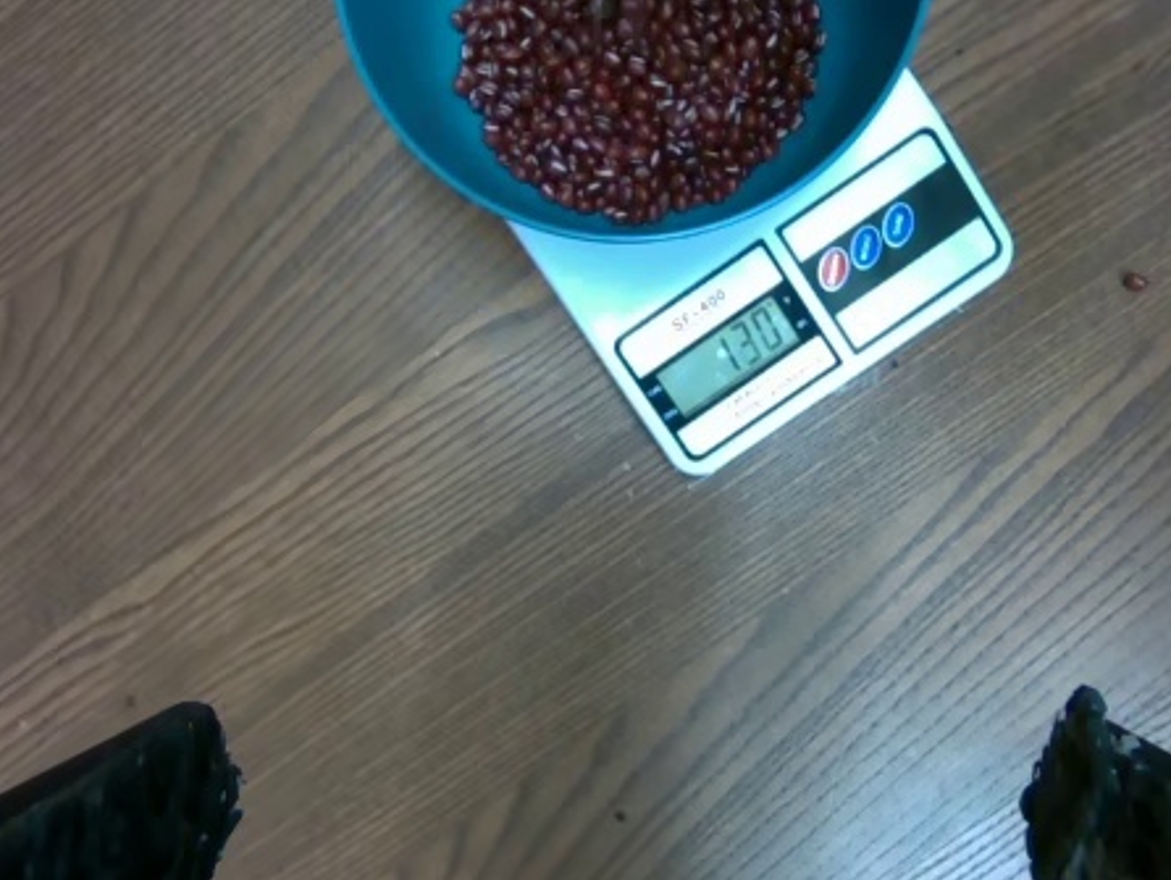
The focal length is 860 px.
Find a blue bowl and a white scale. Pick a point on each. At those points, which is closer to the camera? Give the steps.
Blue bowl: at (397, 59), depth ≈ 26.1 cm
White scale: at (736, 319), depth ≈ 32.0 cm
Compare the depths: 26.1 < 32.0
Answer: blue bowl
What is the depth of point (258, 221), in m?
0.344
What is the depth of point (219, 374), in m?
0.347
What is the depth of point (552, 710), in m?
0.348
